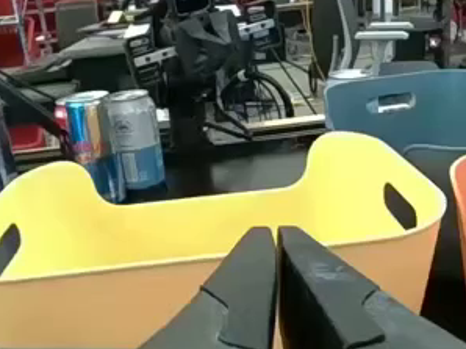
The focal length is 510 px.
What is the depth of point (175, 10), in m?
0.585
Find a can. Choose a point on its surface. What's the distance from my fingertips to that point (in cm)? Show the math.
Where the fingertips would meet: at (272, 248), depth ≈ 10.9 cm
Can: at (130, 104), depth ≈ 61.7 cm
Forward = object depth - fingertip depth = 61.7 - 10.9 = 50.8 cm
Right of the fingertips ≈ -12.2 cm
Down from the fingertips ≈ -8.7 cm
Distance = √(forward² + right² + down²) = √(50.8² + (-12.2)² + (-8.7)²) = 53.0 cm
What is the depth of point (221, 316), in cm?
6.6
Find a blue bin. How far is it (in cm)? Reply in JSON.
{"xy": [446, 113], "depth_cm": 60.5}
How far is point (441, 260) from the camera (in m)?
0.390
